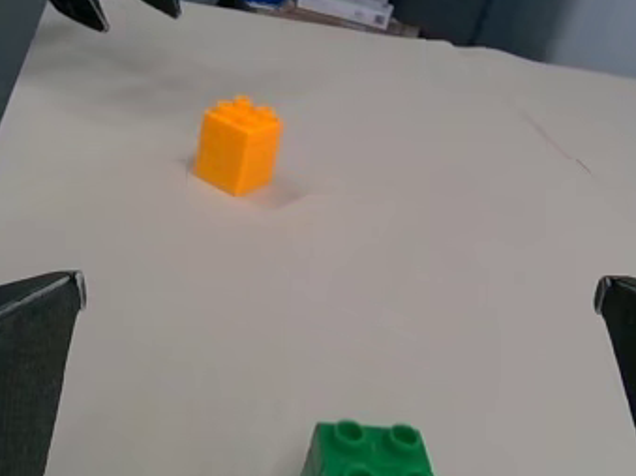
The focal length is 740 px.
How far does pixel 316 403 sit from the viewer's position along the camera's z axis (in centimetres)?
26.0

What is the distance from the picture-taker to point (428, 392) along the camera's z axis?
0.280m

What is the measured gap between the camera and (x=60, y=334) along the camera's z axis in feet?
0.302

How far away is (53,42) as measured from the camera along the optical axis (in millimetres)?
497

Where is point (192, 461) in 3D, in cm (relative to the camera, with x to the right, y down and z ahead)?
(-3.8, 6.8, 22.6)

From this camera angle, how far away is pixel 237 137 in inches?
14.35

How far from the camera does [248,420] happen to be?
0.808 feet

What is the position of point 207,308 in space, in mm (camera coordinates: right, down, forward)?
(-44, 28, 294)

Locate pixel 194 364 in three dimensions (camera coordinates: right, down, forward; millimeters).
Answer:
(-44, 45, 263)

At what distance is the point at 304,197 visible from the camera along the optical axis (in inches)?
15.65

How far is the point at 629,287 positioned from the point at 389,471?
11.6cm

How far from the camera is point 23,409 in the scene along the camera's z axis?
80 mm

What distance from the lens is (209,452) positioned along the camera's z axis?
0.756 ft
